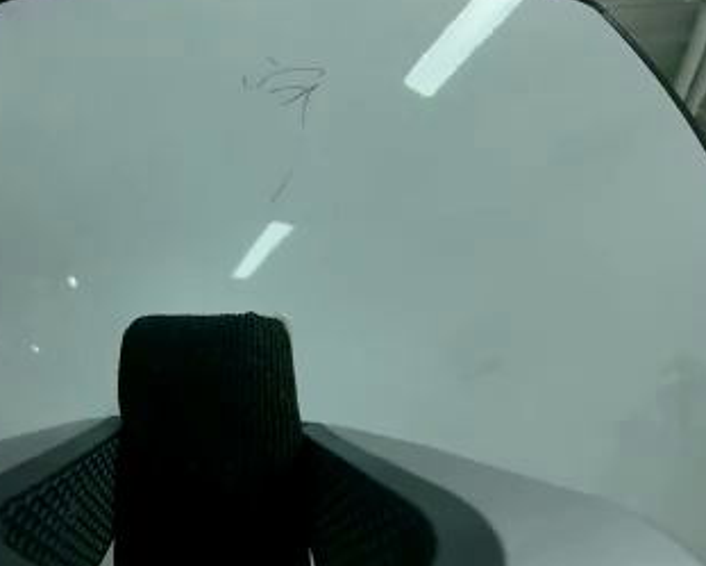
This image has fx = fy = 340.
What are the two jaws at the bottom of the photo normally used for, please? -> Gripping and holding objects
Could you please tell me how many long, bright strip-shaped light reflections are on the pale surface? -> Two
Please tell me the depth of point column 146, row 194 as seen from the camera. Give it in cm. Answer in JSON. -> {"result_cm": 13.6}
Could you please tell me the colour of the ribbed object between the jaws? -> Black
